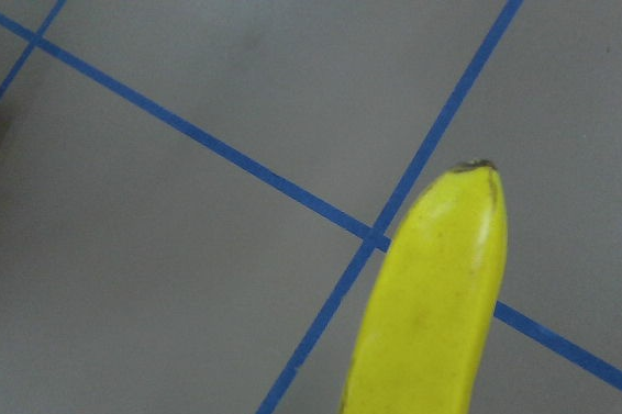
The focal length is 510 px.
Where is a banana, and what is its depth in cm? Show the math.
Pixel: (406, 401)
Edges: (358, 334), (479, 357)
Apparent span = √((479 - 358)² + (357 - 334)²) = 123 px
Real span ≈ 3.1 cm
Distance = focal length · real span / apparent span = 510 · 3.1 / 123 = 12.9 cm
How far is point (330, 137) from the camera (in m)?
0.378
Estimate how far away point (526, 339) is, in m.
0.312
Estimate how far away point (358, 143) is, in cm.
37.1
